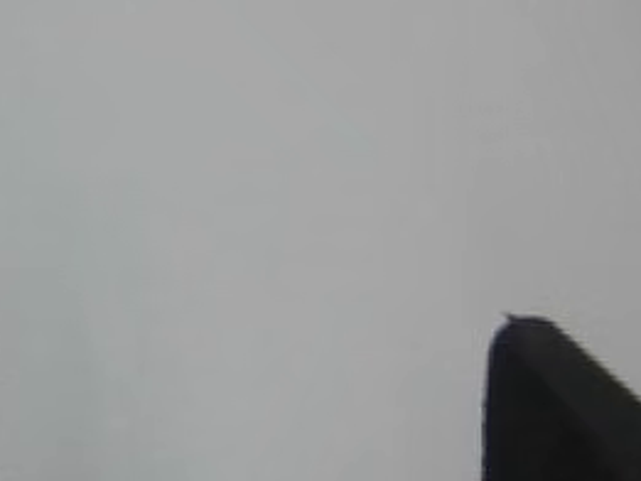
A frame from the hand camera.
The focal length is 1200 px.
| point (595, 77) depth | 46 cm |
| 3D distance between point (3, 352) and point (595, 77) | 24 cm |
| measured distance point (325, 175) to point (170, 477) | 12 cm |
